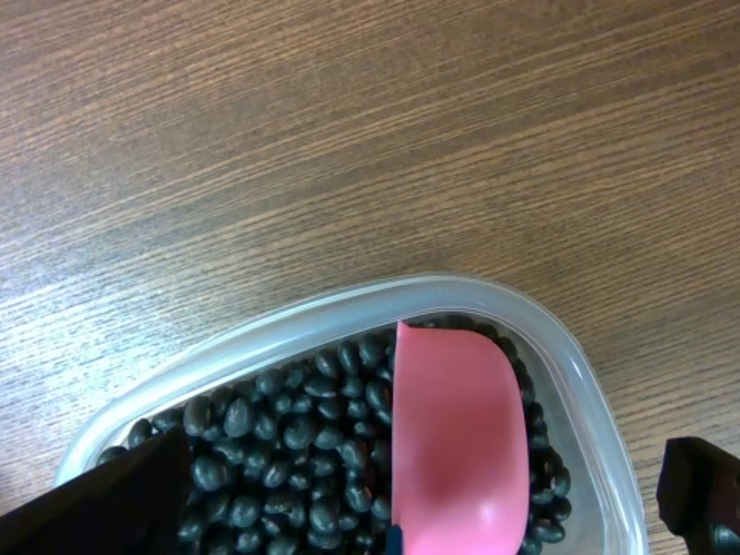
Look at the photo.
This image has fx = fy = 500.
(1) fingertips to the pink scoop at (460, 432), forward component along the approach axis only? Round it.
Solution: The pink scoop at (460, 432): 0.03 metres.
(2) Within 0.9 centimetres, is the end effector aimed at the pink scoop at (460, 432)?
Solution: No
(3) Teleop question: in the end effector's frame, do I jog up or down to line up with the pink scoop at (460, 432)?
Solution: It's down in the gripper's frame.
